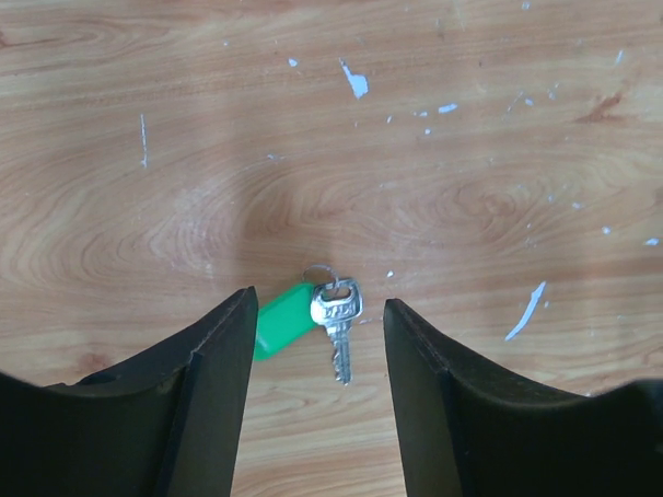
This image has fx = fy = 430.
* **side shift to align with the green-tagged key:** 0.6 inches left
